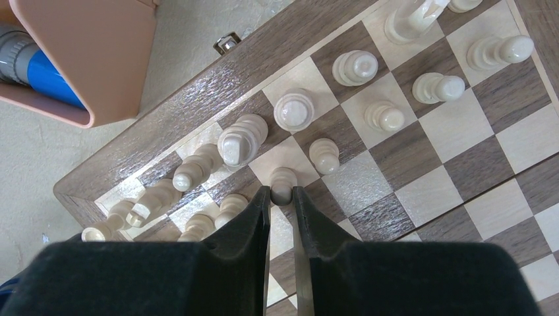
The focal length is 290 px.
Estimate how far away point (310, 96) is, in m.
0.153
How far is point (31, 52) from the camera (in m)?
0.151
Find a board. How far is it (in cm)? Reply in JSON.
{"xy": [449, 180], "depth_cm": 16.1}
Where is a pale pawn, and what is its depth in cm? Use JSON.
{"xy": [437, 88], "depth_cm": 12.7}
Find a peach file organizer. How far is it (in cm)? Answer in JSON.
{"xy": [91, 35], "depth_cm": 12.3}
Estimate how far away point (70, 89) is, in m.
0.152
